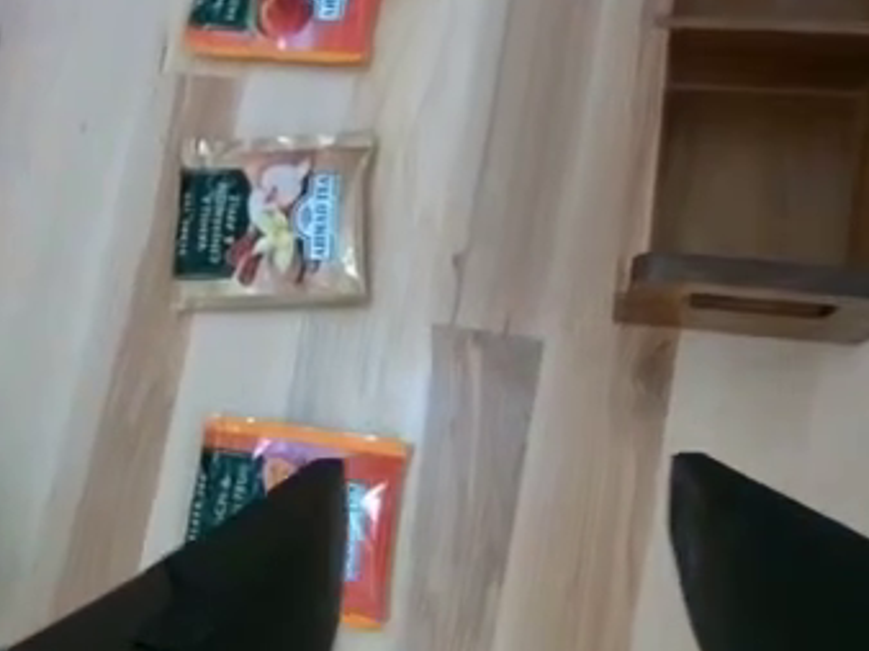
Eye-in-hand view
Query: Determine the lateral and vertical displacement of the end effector required to align it with the red sachet at <368, 528> in the end effector's frame. Report lengths in millimeters. Format: JSON Count right and down as positive.
Result: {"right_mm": -34, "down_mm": 99}
Query: How far forward until the jaws are level with the red sachet at <368, 528>? Report lengths in millimeters. Format: JSON
Result: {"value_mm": 151}
